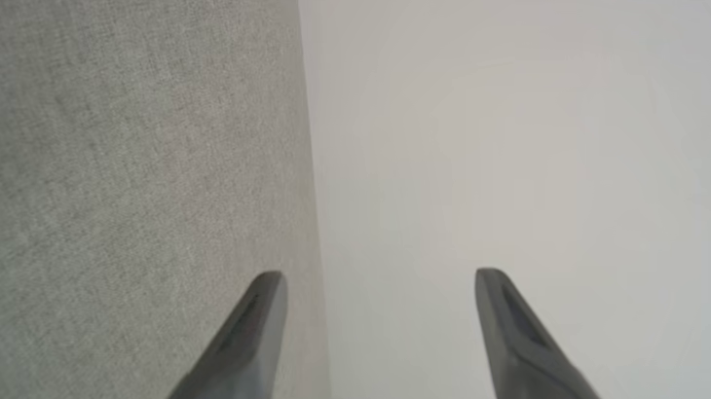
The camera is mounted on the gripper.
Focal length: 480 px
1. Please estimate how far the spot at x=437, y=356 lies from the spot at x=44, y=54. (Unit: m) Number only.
0.693
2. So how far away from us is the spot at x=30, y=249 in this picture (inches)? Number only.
5.5
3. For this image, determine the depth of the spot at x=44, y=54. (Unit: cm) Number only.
14.0
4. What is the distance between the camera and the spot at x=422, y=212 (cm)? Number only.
60.3
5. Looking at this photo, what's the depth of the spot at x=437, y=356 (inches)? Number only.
28.9
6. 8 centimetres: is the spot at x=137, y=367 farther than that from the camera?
yep
